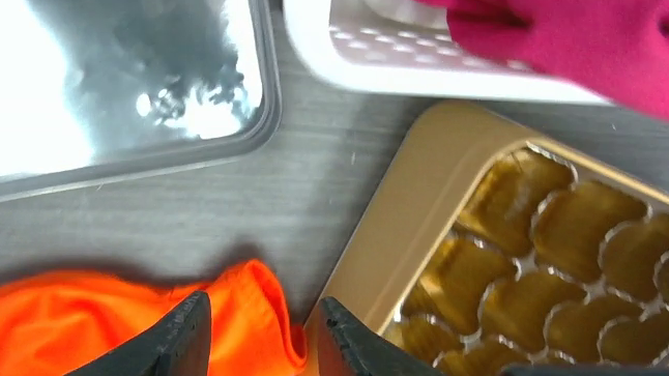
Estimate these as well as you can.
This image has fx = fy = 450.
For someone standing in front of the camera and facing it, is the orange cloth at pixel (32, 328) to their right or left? Right
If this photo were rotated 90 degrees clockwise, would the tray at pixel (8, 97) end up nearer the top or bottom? Top
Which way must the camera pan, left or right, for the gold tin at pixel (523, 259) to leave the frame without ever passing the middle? Left
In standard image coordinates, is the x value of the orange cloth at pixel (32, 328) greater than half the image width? No
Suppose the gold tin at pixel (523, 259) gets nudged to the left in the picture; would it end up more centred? Yes
